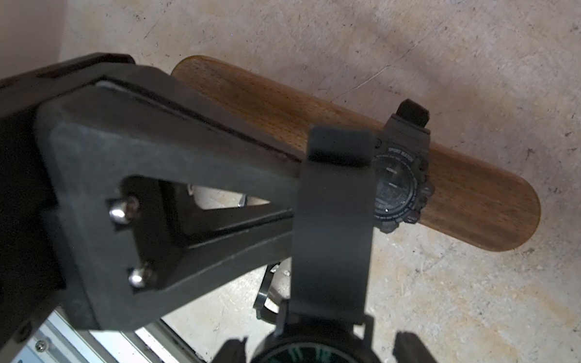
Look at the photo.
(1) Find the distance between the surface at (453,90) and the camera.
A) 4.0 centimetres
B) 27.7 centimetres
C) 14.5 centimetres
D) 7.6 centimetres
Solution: B
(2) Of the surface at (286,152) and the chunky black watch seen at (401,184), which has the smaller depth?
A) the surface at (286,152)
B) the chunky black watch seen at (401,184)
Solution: A
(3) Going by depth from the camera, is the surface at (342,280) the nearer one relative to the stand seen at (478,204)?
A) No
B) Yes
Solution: B
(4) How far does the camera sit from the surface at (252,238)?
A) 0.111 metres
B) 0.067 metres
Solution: A
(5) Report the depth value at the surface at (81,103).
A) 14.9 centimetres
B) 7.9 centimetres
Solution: B
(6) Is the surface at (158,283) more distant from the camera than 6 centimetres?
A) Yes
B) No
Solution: A
